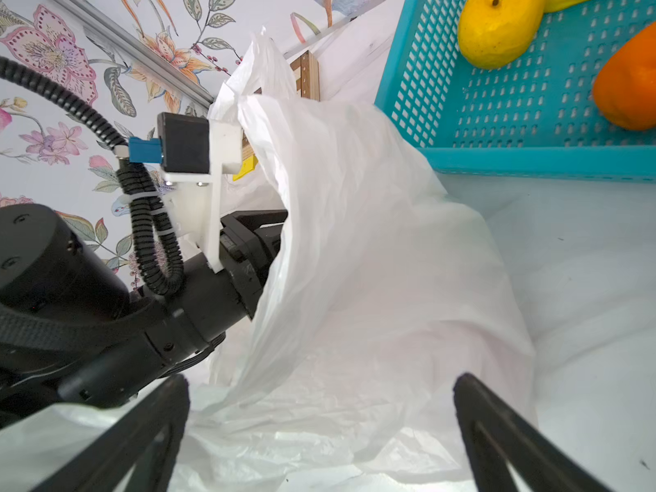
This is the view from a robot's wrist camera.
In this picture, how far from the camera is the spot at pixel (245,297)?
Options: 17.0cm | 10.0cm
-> 17.0cm
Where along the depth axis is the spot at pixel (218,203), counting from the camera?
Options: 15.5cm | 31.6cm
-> 15.5cm
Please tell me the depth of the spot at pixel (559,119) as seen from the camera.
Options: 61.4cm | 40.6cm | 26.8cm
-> 26.8cm
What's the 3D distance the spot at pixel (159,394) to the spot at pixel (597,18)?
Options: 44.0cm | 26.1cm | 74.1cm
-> 44.0cm
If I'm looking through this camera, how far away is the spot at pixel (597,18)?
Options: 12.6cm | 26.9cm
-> 26.9cm
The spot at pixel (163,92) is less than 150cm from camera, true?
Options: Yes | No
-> Yes
